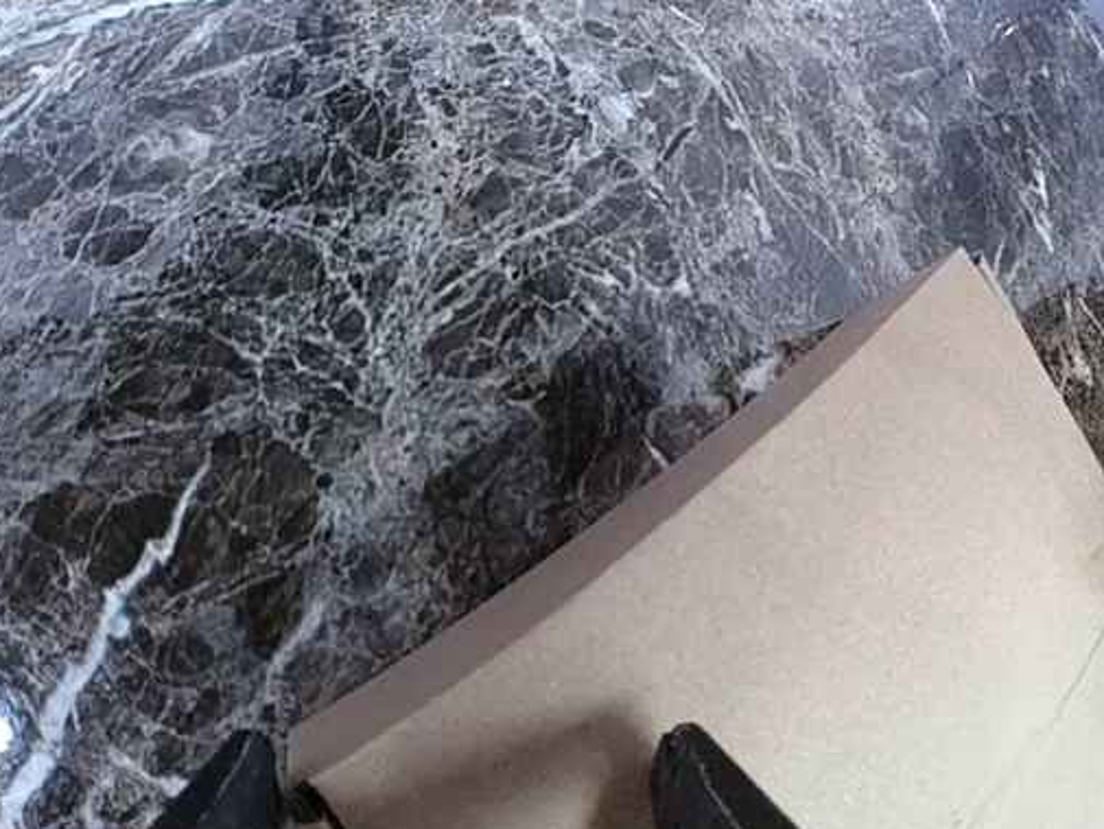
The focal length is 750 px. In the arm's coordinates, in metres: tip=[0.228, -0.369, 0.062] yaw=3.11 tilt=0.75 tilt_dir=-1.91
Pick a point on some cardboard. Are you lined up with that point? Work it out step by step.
Cardboard: pixel (893, 585)
Spot straight below the gripper: (476, 768)
Error right in the picture ≈ 0.074 m
Error up in the picture ≈ 0.020 m
Picture right, in the arm's axes = (cos(yaw), sin(yaw)) = (cos(3.11), sin(3.11)) = (-1.000, 0.032)
Picture up, in the arm's axes = (-sin(yaw), cos(yaw)) = (-0.032, -1.000)
Move = error right · picture right + error up · picture up = 0.074 · (-1.000, 0.032) + 0.020 · (-0.032, -1.000) = (-0.075, -0.018) m
Goal = tip + move = (0.228, -0.369) + (-0.075, -0.018) = (0.153, -0.387) m
Distance to move = √((-0.075)² + (-0.018)²) = 0.077 m
Lined up (within 0.02 m)? 0.077 ≥ 0.02, so no
